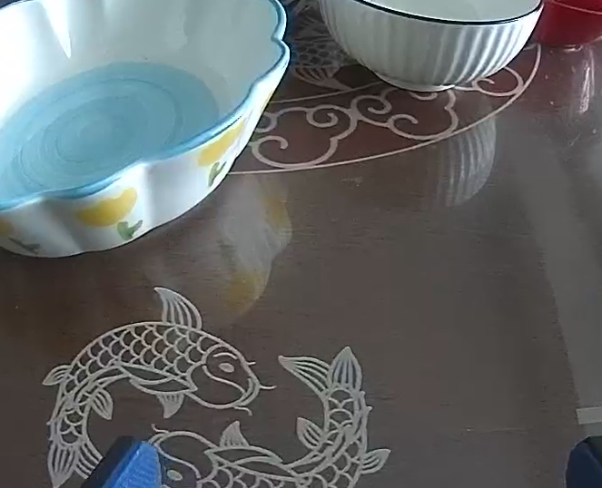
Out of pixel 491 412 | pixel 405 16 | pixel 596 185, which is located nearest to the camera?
pixel 491 412

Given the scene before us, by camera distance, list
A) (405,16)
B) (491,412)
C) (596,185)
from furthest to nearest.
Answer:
1. (596,185)
2. (405,16)
3. (491,412)

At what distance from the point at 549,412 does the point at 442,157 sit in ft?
0.411

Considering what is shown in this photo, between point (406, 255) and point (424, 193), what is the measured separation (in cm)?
3.5

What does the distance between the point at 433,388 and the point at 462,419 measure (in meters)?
0.014

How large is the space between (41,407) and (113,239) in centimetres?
6.6

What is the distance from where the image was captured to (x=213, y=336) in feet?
0.624

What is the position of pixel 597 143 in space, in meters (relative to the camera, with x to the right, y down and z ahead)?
(0.152, -0.055, 0.258)

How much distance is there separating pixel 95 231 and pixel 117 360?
45 mm

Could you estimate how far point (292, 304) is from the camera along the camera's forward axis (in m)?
0.198

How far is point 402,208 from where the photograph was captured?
8.91 inches

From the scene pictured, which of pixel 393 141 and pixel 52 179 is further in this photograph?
pixel 393 141

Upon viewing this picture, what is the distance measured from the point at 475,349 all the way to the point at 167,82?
0.190 meters

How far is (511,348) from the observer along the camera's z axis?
185mm

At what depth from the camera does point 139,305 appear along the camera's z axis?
198 millimetres

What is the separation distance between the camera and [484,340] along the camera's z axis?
0.187 metres

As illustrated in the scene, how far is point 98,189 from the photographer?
161mm

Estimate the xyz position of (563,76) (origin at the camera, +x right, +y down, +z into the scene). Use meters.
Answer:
(0.153, -0.103, 0.297)

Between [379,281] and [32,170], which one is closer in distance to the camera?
[379,281]

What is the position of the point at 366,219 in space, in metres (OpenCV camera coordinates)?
(0.026, -0.010, 0.223)

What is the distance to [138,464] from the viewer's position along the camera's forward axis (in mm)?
103

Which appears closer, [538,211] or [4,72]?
[538,211]

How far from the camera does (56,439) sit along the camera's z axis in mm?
165
